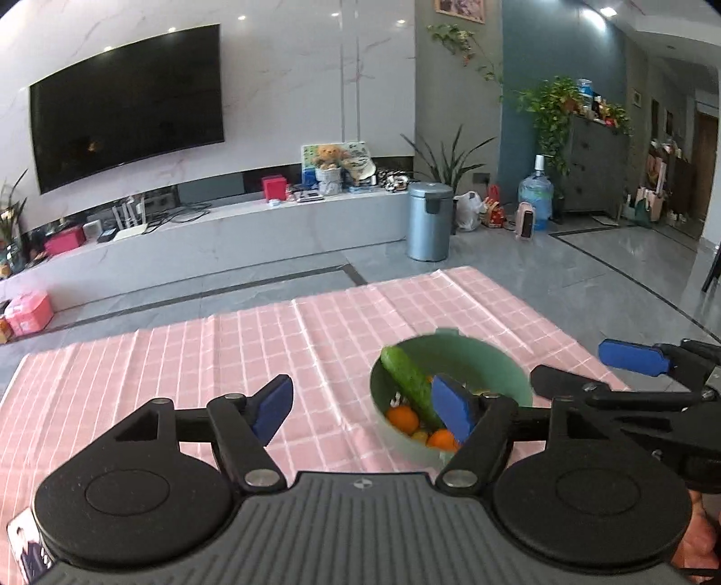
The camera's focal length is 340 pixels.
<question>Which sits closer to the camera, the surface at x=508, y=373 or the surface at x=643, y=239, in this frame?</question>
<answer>The surface at x=508, y=373</answer>
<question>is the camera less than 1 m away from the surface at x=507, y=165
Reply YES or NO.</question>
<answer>NO</answer>
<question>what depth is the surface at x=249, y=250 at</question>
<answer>1.74 m</answer>
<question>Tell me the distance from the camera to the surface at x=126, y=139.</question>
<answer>1.33 m</answer>
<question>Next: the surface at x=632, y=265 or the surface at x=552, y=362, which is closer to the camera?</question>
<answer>The surface at x=552, y=362</answer>
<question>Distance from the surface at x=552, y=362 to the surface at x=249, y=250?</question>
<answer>1.60 m</answer>
